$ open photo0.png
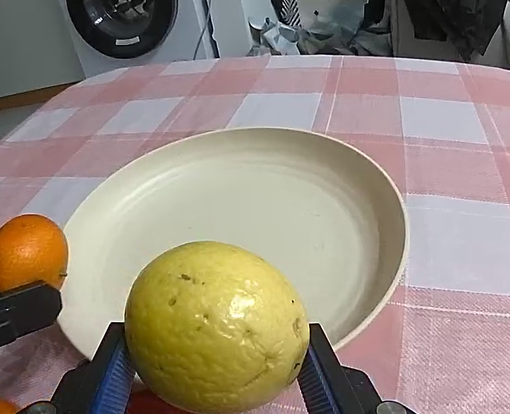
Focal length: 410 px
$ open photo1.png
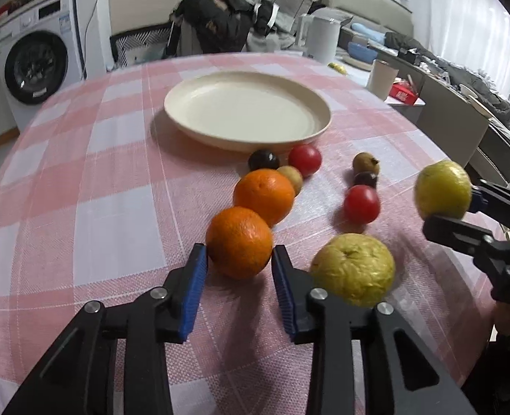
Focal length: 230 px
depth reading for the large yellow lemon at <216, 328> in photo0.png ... 9.0 centimeters
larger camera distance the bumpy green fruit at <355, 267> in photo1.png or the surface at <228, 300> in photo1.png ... the surface at <228, 300> in photo1.png
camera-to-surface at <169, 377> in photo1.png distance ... 10.8 centimeters
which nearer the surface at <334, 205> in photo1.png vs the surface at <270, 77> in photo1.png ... the surface at <334, 205> in photo1.png
